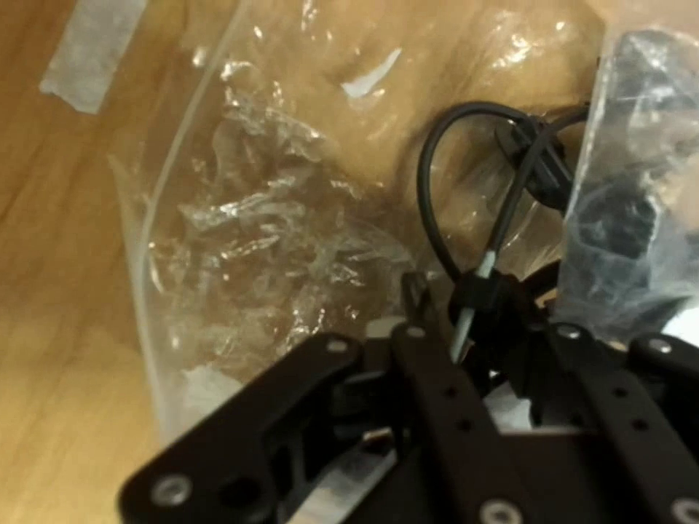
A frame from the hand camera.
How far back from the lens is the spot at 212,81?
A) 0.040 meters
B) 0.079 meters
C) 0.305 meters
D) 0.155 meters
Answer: D
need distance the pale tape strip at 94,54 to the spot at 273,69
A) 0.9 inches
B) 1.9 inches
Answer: B
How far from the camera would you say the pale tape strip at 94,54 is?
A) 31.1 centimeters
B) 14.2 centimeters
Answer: B
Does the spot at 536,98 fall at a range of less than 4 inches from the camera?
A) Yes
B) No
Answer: B
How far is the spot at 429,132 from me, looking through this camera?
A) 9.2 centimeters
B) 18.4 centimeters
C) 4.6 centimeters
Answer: B
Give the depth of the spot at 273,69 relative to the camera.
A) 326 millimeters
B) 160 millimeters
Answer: B
